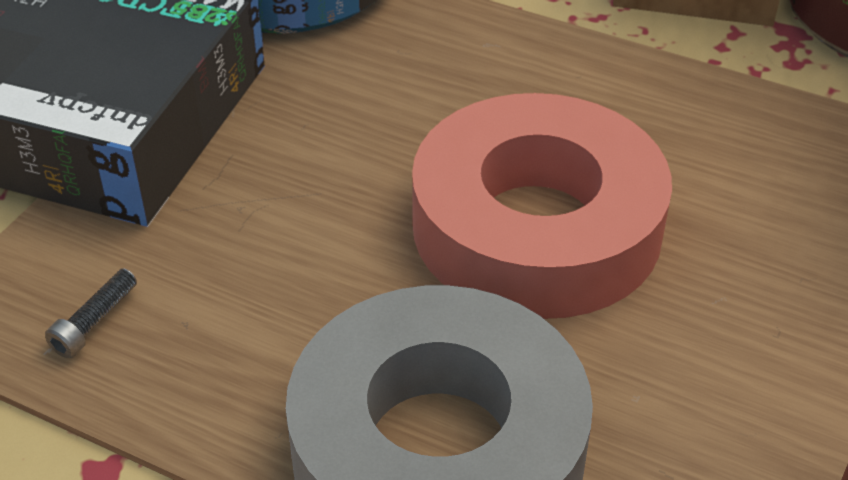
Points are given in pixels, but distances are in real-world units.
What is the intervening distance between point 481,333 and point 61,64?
0.475 ft

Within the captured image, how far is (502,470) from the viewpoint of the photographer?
0.269 metres

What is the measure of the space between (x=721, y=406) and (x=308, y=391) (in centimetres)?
9.9

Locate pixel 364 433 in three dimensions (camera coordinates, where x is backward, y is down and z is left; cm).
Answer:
(-27.5, 4.2, 1.3)

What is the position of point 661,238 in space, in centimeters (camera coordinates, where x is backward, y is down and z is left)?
(-33.3, 0.0, -6.2)

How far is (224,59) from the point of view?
1.207ft

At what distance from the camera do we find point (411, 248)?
342 millimetres

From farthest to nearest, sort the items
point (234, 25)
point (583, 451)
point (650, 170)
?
point (234, 25) → point (650, 170) → point (583, 451)

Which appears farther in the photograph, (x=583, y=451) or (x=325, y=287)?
(x=325, y=287)

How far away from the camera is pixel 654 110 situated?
0.384 m

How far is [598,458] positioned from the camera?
0.294 metres

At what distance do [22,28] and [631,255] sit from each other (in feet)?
0.604

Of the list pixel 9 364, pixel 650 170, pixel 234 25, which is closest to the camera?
pixel 9 364

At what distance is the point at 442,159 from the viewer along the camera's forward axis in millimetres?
339

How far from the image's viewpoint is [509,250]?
1.033ft

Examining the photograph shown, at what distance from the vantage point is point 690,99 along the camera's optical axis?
0.388 m

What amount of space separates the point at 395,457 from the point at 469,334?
3.8 cm

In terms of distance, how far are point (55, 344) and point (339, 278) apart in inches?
2.88

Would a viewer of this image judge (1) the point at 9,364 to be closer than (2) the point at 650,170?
Yes

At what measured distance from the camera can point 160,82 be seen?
0.347m

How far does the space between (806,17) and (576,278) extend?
15.1 cm

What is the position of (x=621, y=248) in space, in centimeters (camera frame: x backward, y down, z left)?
(-31.5, 0.2, -4.9)
